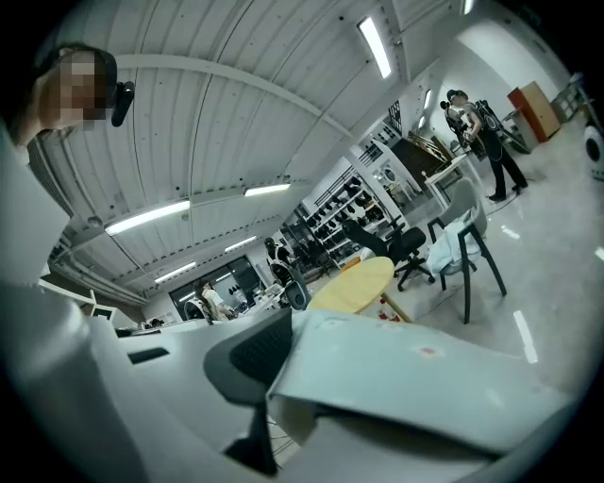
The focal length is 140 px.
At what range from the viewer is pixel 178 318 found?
3573 millimetres

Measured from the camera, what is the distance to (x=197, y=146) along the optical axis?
1.402 m

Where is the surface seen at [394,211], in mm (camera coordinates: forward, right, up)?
(3152, 2322, 696)

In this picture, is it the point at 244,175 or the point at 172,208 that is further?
the point at 244,175

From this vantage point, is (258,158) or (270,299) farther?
(258,158)

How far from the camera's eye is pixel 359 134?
296.7 cm

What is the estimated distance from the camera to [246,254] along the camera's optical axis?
5.312 meters

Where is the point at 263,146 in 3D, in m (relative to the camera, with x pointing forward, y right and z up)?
(2.159, -0.648, 1.609)

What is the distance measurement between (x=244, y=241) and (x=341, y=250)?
3.157 m

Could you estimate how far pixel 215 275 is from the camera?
15.554 feet

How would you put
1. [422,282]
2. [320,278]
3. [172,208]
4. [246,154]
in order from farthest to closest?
[320,278]
[246,154]
[172,208]
[422,282]

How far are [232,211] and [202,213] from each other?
0.827m

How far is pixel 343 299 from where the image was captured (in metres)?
0.676

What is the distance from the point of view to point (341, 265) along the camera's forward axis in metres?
4.062

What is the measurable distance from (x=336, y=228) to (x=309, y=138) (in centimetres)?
235.1

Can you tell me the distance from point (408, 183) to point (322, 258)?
13.944 ft

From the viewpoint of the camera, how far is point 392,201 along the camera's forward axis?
10.303 feet

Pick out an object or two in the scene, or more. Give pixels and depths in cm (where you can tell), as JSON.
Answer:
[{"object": "cloth", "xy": [447, 247]}, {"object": "wooden table", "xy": [355, 282], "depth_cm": 76.9}]
